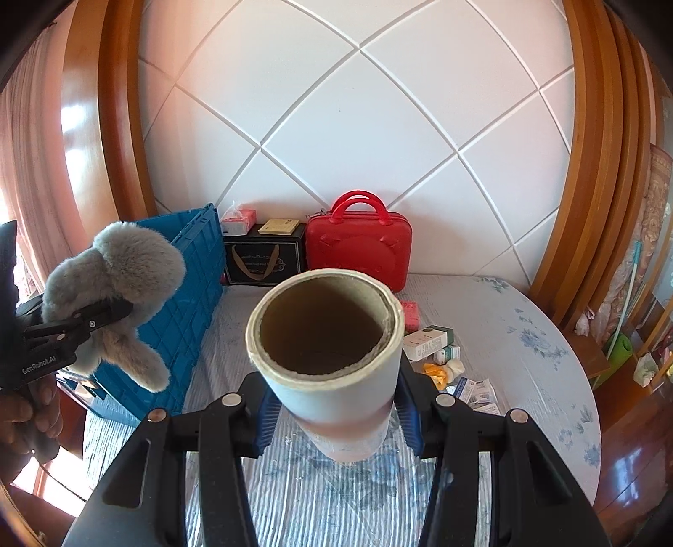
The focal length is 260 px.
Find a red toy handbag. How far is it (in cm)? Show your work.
Location: (368, 242)
Edges: (308, 222), (410, 249)
Span in pixels = sqrt((410 - 308)^2 + (249 - 222)^2) = 106 px
Actual span ≈ 29.3 cm
Depth = focal length * actual span / span in pixels = 260 * 29.3 / 106 = 71.9 cm
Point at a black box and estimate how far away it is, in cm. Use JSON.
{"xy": [248, 255], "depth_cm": 76.7}
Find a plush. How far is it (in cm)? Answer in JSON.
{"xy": [129, 263], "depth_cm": 13.6}
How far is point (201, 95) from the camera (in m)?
0.571
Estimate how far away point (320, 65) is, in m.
0.529
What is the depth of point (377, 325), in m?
0.091
